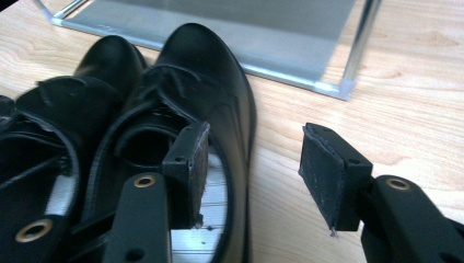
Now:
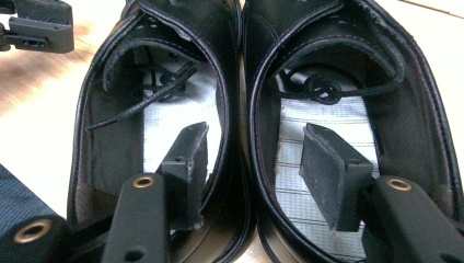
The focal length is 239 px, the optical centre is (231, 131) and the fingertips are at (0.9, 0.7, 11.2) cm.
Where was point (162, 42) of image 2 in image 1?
[29, 134]
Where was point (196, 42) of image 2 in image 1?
[57, 132]
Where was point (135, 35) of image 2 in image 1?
[11, 129]
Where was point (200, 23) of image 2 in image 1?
[63, 118]
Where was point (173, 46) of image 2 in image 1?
[38, 136]
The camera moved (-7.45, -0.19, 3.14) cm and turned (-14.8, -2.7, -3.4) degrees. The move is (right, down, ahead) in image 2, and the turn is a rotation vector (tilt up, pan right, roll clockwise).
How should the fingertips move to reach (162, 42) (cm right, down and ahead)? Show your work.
Match in image 1: (29, 134)
Lens distortion: small
Corrected for the turn = (29, 134) rotated by (14.8, 2.7, 3.4) degrees = (43, 60)
Shift in x = 43 − 162 = -119 px
Pixels from centre = 43 − 231 = -188 px
Depth = (focal length × move right − pixels from centre × move ahead) ÷ shift = (239 × (-7.45) − (-188) × 3.14) ÷ (-119) = (-1780.55 − (-590.32)) ÷ (-119) = -1190.23 ÷ (-119) = 10.0 cm
Right of the camera = (x − centre x) × depth ÷ focal length = (162 − 231) × 10.0 ÷ 239 = -2.9 cm
Down from the camera = (y − centre y) × depth ÷ focal length = (42 − 131) × 10.0 ÷ 239 = -3.7 cm
From the fingertips = (right, down, depth) − fingertips = (-2.9, -3.7, 10.0) − (0.9, 0.7, 11.2) = (-3.8, -4.4, -1.2) cm
Between the fingers? no
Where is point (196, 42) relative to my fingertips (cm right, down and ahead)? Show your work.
Match in image 1: (57, 132)
Lens distortion: small
Corrected for the turn = (57, 132) rotated by (14.8, 2.7, 3.4) degrees = (70, 60)
Shift in x = 70 − 196 = -126 px
Pixels from centre = 70 − 231 = -161 px
Depth = (focal length × move right − pixels from centre × move ahead) ÷ shift = (239 × (-7.45) − (-161) × 3.14) ÷ (-126) = (-1780.55 − (-505.54)) ÷ (-126) = -1275.01 ÷ (-126) = 10.1 cm
Right of the camera = (x − centre x) × depth ÷ focal length = (196 − 231) × 10.1 ÷ 239 = -1.5 cm
Down from the camera = (y − centre y) × depth ÷ focal length = (42 − 131) × 10.1 ÷ 239 = -3.8 cm
From the fingertips = (right, down, depth) − fingertips = (-1.5, -3.8, 10.1) − (0.9, 0.7, 11.2) = (-2.4, -4.5, -1.1) cm
Between the fingers? no
